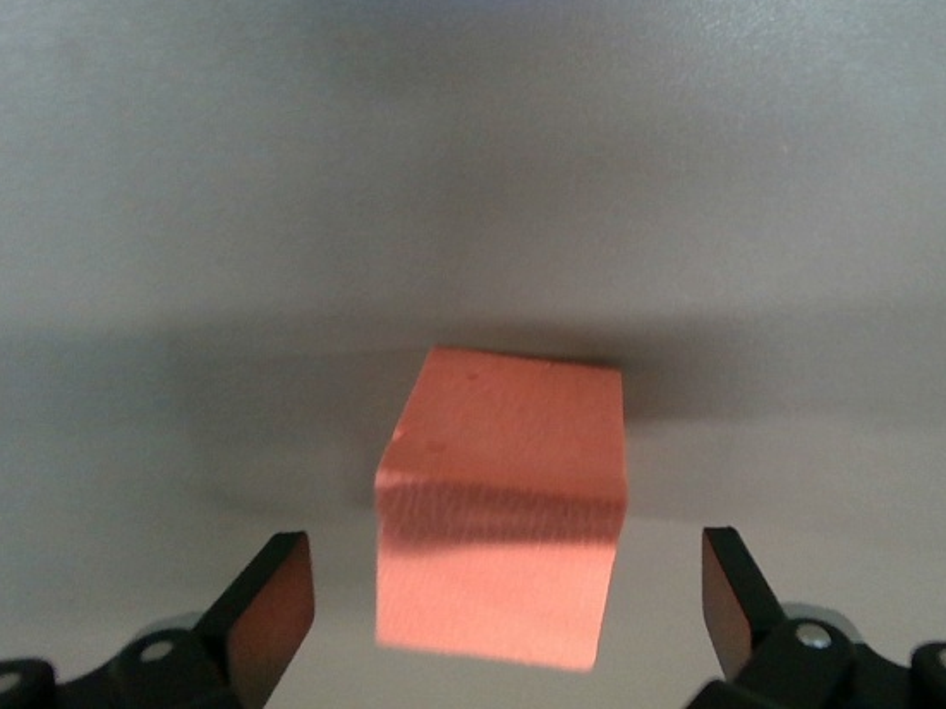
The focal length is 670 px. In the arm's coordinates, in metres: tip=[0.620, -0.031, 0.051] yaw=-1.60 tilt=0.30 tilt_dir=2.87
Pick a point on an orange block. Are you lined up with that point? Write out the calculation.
Orange block: at (500, 478)
Going straight down, the gripper lands at: (508, 541)
Error right in the image: about 0.000 m
Error up in the image: about 0.024 m
Image right, in the arm's axes = (cos(yaw), sin(yaw)) = (cos(-1.60), sin(-1.60)) = (-0.029, -1.000)
Image up, in the arm's axes = (-sin(yaw), cos(yaw)) = (1.000, -0.029)
Move = error right * image right + error up * image up = 0.000 * (-0.029, -1.000) + 0.024 * (1.000, -0.029) = (0.024, -0.001) m
Target = tip + move = (0.620, -0.031) + (0.024, -0.001) = (0.644, -0.032) m
Distance to move = sqrt(0.024^2 + (-0.001)^2) = 0.024 m
Lined up (within 0.02 m)? 0.024 >= 0.02, so no
